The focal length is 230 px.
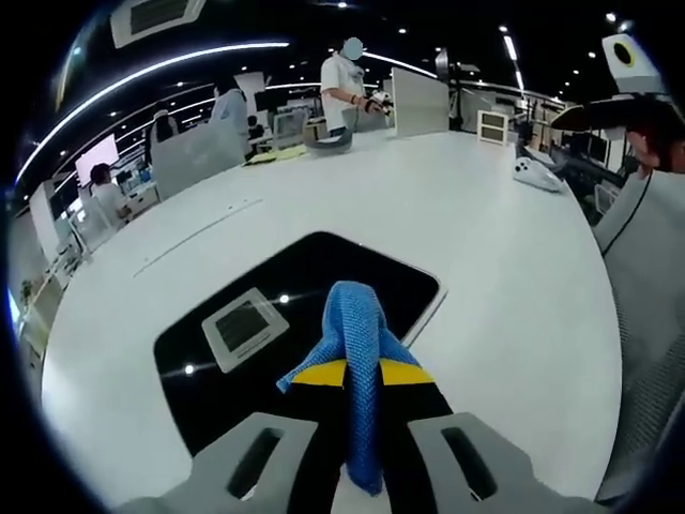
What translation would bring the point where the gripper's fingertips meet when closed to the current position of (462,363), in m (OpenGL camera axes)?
(0.073, -0.016, -0.001)

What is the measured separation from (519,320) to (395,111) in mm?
1038

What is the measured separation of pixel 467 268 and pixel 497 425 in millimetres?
145

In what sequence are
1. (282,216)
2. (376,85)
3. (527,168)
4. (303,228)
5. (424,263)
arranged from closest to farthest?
1. (424,263)
2. (303,228)
3. (282,216)
4. (527,168)
5. (376,85)

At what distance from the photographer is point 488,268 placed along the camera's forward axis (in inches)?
7.65

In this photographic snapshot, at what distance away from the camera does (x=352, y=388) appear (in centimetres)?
8.8

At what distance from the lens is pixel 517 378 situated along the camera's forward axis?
4.17 inches

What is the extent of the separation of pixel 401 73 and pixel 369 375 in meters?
1.184

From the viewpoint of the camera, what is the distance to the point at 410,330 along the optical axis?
0.148m

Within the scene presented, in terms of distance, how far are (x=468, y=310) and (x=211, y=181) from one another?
0.880 metres

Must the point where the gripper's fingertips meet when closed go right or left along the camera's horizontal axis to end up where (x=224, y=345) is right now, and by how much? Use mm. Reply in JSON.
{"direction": "left", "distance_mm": 98}

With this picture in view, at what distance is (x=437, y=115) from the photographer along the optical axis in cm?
115.5

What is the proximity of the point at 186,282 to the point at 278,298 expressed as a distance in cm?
14.3

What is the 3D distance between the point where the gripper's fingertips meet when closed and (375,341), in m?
0.019

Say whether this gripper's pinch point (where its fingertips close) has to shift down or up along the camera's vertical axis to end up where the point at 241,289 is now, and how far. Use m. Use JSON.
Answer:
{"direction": "up", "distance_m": 0.024}

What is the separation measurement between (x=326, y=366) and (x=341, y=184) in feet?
1.215

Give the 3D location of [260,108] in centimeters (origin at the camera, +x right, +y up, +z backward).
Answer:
(-162.2, 261.8, -296.1)

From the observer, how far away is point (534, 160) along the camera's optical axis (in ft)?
1.406

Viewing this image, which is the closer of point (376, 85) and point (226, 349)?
point (226, 349)

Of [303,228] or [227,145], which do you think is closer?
[303,228]

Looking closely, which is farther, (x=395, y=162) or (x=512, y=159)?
(x=512, y=159)

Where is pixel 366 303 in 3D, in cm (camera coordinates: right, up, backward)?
(0.7, -2.5, -13.3)

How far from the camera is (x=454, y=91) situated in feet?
4.588

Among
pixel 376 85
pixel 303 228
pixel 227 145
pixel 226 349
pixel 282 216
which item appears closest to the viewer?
pixel 226 349

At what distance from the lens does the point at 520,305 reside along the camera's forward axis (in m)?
0.153

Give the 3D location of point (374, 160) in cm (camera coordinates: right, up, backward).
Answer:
(5.0, 27.3, -56.4)

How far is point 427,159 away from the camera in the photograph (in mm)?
557
